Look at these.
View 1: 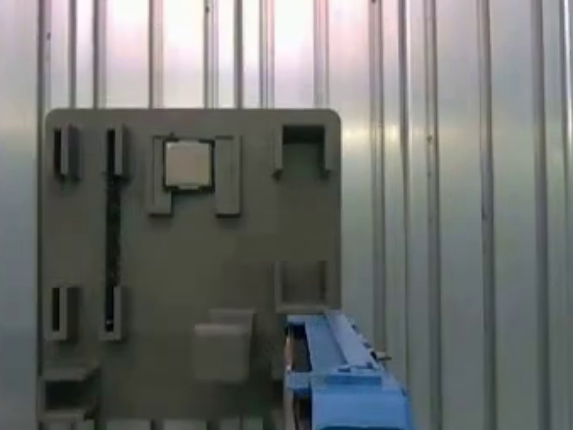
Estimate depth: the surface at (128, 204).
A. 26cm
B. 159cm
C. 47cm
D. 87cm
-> C
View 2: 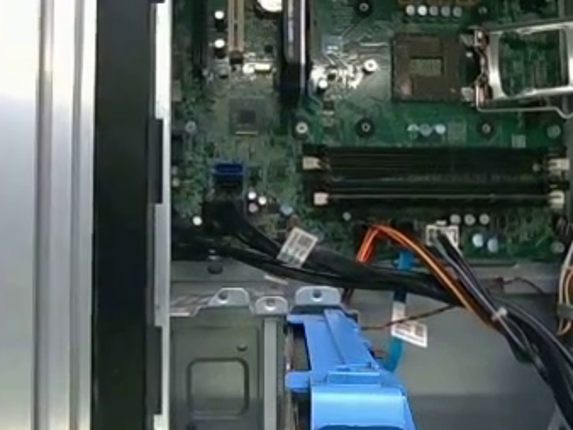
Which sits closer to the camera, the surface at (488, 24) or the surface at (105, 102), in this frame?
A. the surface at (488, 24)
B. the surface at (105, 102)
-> B
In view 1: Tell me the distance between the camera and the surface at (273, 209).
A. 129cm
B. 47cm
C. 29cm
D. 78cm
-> B
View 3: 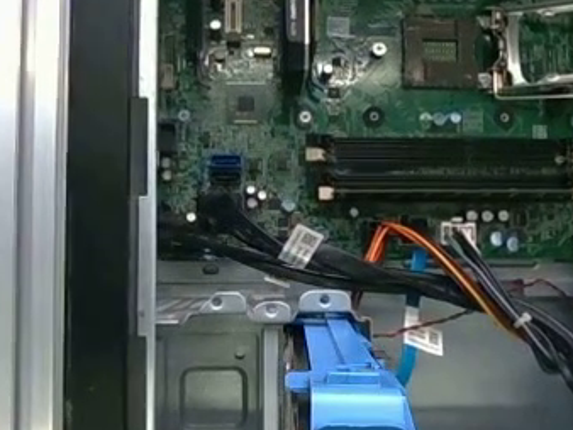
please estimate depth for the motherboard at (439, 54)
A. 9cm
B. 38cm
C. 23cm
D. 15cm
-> B
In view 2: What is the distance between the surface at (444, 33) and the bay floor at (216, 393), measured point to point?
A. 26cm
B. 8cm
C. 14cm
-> A
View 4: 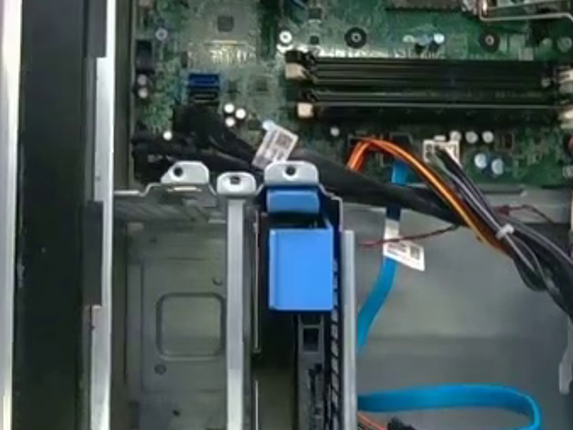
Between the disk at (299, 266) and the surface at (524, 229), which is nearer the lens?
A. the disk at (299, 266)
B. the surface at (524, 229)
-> A
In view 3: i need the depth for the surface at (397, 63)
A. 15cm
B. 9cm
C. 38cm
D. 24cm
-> C
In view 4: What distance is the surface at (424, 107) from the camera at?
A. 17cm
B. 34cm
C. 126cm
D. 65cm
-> B
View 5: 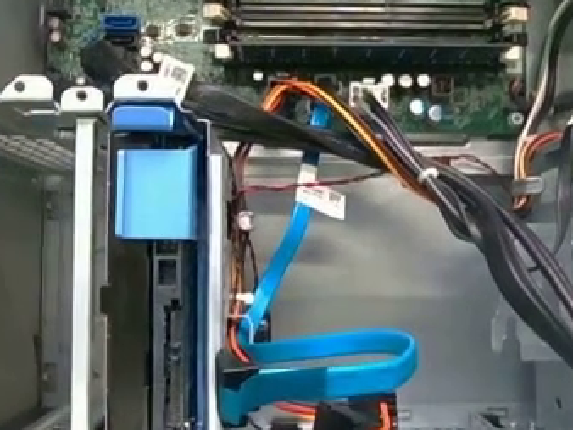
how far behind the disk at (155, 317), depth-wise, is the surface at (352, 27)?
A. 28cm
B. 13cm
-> B
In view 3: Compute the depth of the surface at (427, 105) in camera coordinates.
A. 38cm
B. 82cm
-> A
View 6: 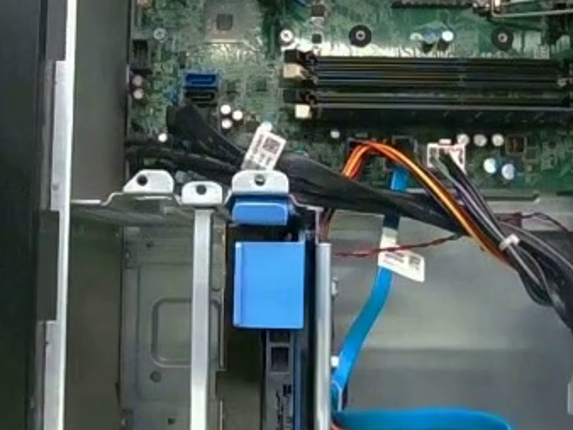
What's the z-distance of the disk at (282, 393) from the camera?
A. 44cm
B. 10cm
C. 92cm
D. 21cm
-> D
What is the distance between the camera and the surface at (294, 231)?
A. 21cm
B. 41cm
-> A
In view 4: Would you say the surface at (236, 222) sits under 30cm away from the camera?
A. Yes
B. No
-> A
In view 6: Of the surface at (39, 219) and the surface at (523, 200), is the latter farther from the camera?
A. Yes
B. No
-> A
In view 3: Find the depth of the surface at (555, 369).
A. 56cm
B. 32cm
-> B
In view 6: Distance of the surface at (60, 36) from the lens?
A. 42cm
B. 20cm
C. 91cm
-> B
